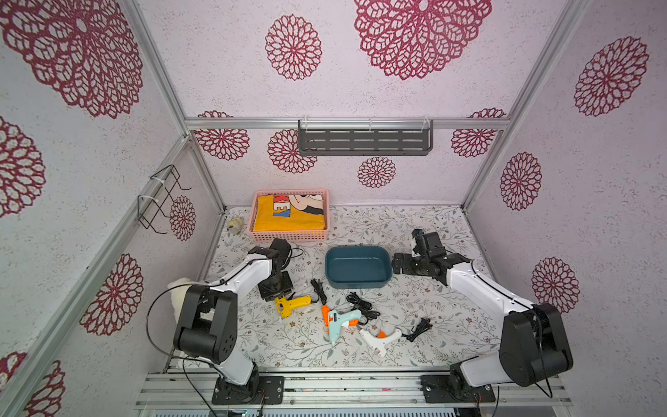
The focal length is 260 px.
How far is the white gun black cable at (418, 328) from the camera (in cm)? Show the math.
Edges: (406, 338), (430, 319)
Real size ≈ 10.6 cm
Apparent size = √((430 − 406)² + (338 − 319)²) = 31 px
Depth = focal length × real size / apparent size = 260 × 10.6 / 31 = 88.9 cm
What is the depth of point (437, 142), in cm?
104.3
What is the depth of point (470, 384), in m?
0.633
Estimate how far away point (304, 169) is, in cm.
113.1
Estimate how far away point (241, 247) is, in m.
1.094
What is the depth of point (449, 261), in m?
0.637
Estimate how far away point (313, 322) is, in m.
0.891
